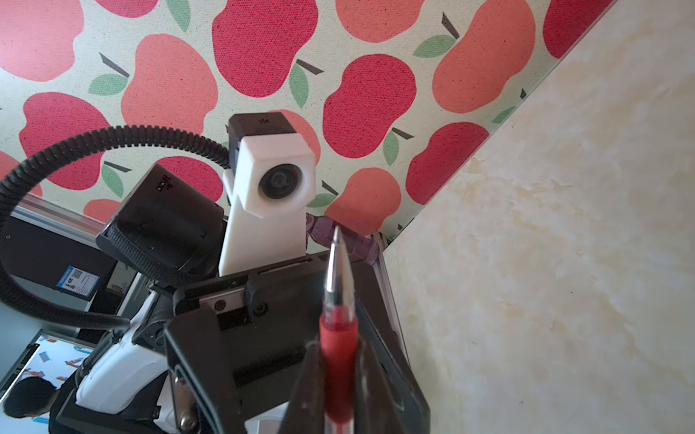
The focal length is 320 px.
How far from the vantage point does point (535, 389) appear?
0.348 meters

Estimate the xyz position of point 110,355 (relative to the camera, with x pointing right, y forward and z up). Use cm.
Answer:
(-21.9, 30.5, -11.8)

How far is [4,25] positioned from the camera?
411 millimetres

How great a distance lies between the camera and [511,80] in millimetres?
539

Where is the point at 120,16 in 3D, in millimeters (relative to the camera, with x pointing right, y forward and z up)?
(-327, 419, 271)

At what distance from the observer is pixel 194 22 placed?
0.433m

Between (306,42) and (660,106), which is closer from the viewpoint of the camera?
(660,106)

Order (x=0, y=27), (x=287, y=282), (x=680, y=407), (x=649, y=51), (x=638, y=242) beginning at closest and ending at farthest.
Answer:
(x=287, y=282) < (x=680, y=407) < (x=638, y=242) < (x=649, y=51) < (x=0, y=27)

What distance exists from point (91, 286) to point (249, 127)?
0.847 meters

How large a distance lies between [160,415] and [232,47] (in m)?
0.453

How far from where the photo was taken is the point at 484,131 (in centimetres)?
59.1

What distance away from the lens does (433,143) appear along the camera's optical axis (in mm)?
596

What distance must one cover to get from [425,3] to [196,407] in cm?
52.2

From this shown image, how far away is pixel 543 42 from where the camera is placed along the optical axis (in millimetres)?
507

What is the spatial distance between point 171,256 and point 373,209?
492 millimetres

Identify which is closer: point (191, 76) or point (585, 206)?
point (585, 206)

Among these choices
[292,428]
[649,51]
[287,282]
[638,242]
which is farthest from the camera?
[649,51]

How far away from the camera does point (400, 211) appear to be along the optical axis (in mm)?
684

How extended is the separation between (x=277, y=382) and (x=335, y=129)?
0.440 metres

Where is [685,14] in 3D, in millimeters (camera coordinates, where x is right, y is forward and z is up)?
(382, 347, 215)

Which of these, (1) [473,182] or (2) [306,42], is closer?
(2) [306,42]

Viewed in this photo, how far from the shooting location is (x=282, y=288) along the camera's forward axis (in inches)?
7.02

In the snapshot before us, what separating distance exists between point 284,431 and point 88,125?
0.642 m
